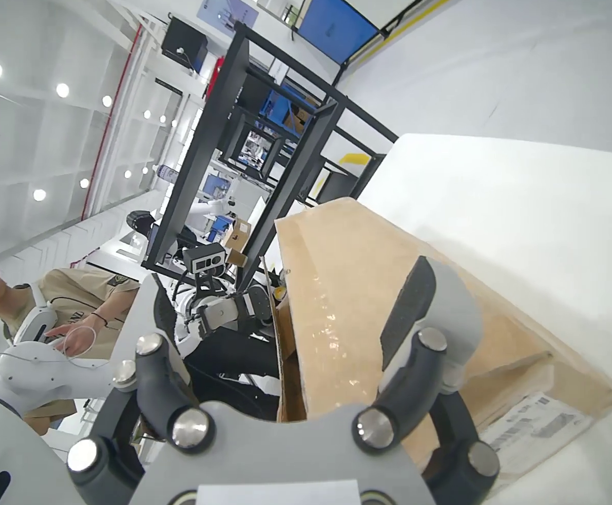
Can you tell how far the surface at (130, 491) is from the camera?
5.8 cm
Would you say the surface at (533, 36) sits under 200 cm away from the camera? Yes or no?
yes
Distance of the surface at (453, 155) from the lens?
44.1 cm
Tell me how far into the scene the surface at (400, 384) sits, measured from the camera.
6.5 cm
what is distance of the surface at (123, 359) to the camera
7.8 cm
